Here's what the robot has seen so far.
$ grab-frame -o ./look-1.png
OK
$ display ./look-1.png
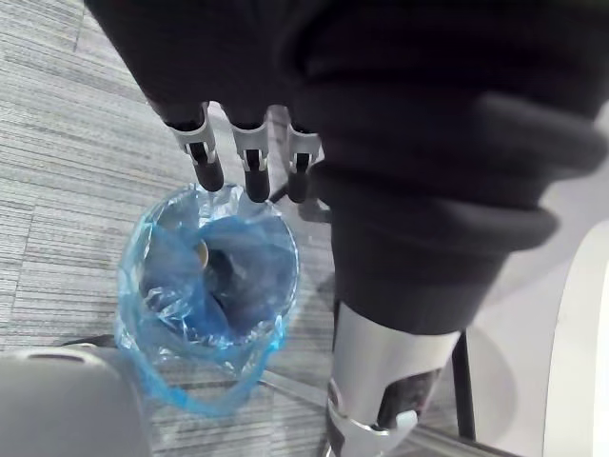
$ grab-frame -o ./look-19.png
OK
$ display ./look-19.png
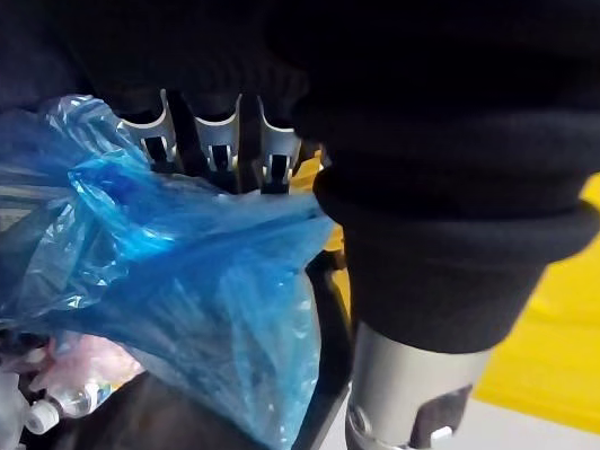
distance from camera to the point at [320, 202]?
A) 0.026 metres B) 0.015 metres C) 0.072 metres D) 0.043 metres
C) 0.072 metres

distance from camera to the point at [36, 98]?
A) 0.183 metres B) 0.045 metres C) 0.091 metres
A) 0.183 metres

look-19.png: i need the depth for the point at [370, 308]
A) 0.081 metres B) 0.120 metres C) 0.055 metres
A) 0.081 metres

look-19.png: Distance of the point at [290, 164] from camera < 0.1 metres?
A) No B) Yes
A) No

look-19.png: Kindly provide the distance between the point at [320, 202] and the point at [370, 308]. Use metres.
0.029 metres

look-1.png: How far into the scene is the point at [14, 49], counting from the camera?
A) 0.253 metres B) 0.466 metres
B) 0.466 metres

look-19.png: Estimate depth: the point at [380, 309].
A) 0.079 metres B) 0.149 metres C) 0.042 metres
A) 0.079 metres

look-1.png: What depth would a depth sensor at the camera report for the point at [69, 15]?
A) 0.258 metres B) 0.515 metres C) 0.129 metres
B) 0.515 metres

